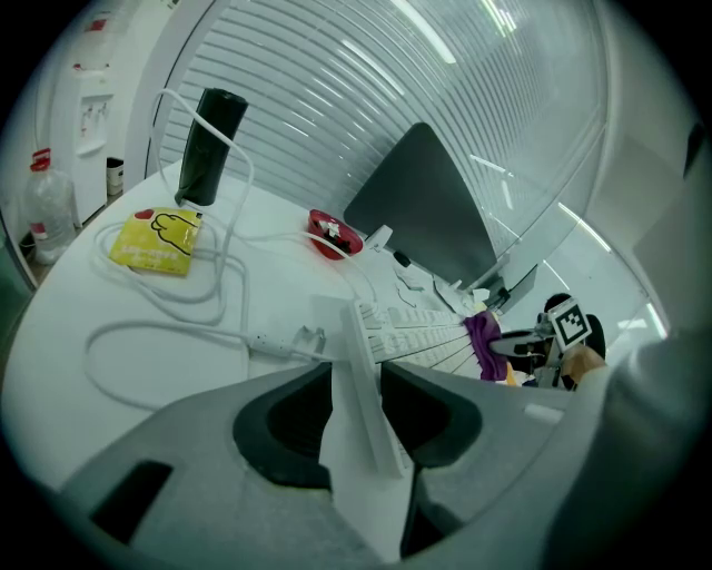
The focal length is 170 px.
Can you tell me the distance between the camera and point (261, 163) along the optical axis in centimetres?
23.4

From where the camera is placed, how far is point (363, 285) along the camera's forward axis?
0.245 metres

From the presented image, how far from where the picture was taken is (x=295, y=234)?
0.727 ft

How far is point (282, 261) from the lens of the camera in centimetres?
17.2

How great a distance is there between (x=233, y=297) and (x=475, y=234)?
626mm

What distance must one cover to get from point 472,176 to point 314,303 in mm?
530

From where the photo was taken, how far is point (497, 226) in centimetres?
56.3

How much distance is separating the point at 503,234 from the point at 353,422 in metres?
0.908

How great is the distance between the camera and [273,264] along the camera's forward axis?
16.1cm

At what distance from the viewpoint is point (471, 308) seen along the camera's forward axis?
2.240 feet

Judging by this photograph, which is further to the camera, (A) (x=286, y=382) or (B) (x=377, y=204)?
(B) (x=377, y=204)

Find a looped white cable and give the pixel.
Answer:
(168, 322)

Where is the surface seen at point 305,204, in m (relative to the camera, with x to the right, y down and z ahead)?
(-0.105, -0.161, 0.318)

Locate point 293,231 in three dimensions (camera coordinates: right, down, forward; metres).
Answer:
(-0.090, -0.073, 0.225)

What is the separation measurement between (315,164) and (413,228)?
259 mm

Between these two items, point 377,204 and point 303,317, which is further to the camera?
point 377,204

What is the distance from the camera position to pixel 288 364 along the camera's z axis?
10.7 centimetres

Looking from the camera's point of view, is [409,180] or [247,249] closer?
[247,249]
